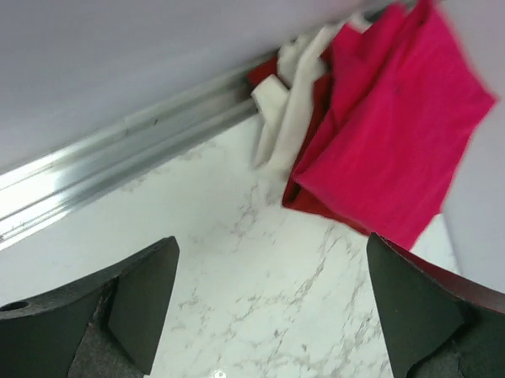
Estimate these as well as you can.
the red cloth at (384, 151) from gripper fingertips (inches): 8.7
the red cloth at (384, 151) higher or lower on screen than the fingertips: higher
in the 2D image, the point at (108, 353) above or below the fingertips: below
